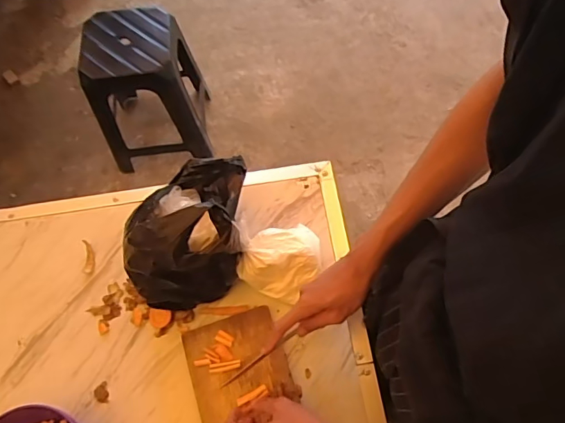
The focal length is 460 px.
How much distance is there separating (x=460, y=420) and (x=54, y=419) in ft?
1.703

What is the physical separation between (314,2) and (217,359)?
171.0cm

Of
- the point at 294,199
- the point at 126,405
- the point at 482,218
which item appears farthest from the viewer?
the point at 294,199

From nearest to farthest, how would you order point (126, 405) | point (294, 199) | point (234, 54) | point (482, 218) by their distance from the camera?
1. point (482, 218)
2. point (126, 405)
3. point (294, 199)
4. point (234, 54)

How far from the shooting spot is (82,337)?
0.691 meters

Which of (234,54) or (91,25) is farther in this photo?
(234,54)

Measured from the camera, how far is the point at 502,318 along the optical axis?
309 mm

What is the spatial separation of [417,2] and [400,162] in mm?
759

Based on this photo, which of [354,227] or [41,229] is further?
[354,227]

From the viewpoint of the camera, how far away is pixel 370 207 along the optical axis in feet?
5.055

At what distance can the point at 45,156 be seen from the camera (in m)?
1.678

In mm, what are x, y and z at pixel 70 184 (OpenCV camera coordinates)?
(-736, -93, 1603)

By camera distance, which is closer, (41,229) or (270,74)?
(41,229)

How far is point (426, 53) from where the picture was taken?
177.7cm

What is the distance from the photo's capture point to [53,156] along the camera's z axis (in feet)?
5.511

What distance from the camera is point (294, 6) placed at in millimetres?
1954

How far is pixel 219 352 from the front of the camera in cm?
65.5

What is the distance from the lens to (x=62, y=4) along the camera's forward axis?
6.500 feet

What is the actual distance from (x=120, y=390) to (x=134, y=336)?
7.5cm

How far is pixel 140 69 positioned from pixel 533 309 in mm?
1229

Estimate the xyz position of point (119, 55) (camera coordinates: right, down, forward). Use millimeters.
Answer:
(-467, -448, 1321)

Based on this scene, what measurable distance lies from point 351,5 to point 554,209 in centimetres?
183.7

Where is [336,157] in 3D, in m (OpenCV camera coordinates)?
(0.193, -0.193, 1.627)
